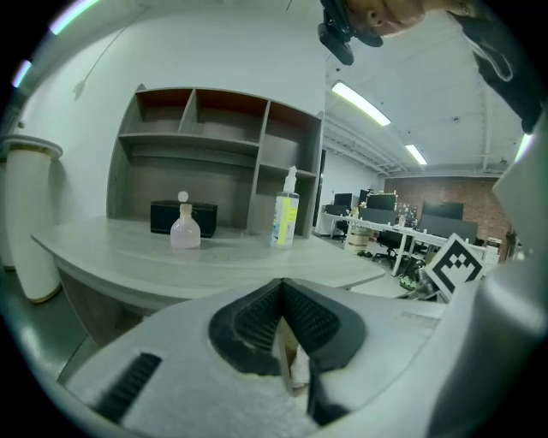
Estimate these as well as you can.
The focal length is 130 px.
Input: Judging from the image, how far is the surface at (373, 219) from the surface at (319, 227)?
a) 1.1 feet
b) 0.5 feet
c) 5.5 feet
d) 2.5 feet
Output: c
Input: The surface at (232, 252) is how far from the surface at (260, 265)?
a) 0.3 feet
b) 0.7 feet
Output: a
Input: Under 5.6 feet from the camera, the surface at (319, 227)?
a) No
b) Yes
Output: a
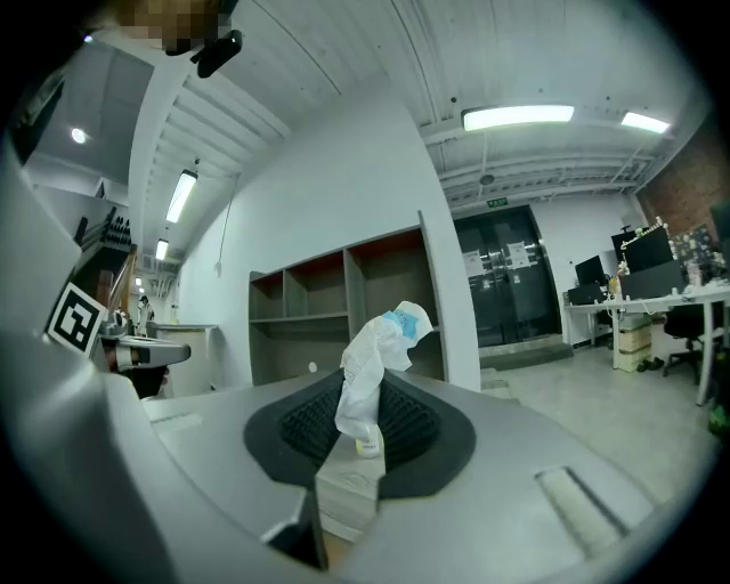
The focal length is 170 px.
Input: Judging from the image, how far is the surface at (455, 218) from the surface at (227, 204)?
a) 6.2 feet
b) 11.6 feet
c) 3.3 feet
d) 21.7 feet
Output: b
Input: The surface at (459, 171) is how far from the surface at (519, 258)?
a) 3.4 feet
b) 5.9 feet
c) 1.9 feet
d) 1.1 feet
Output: b
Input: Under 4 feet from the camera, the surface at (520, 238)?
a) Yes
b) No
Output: b
